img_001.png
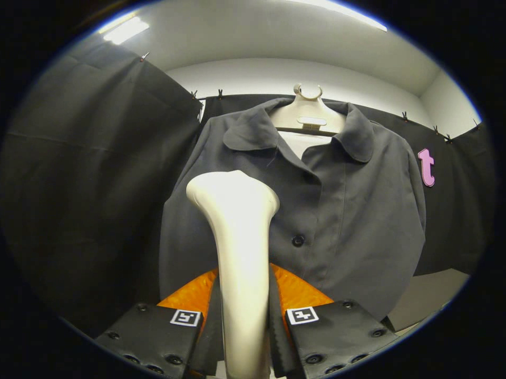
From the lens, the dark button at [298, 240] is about 21 cm away.
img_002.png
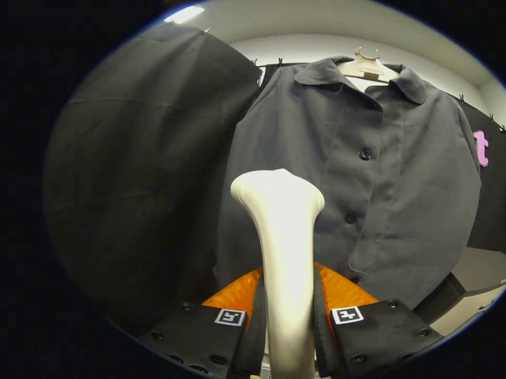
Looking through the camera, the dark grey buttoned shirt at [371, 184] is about 19 cm away.
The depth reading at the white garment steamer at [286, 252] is 11 cm.
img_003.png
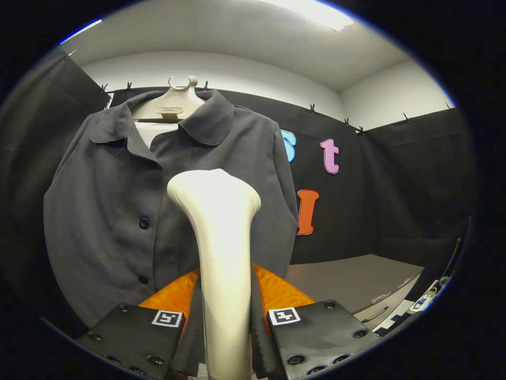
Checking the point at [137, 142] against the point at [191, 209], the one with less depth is the point at [191, 209].
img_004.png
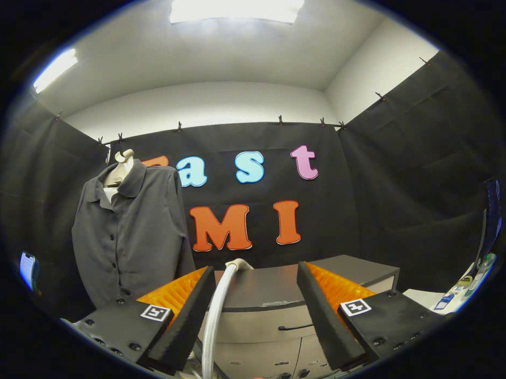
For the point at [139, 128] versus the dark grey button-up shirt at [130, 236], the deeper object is the point at [139, 128].
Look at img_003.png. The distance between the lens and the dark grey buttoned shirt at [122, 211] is 19 cm.
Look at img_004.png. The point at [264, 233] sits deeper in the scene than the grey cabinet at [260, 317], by 86 cm.
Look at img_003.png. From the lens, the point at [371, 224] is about 119 cm away.
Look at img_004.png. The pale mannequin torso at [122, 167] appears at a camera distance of 52 cm.
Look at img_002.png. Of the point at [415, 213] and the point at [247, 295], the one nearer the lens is the point at [247, 295].
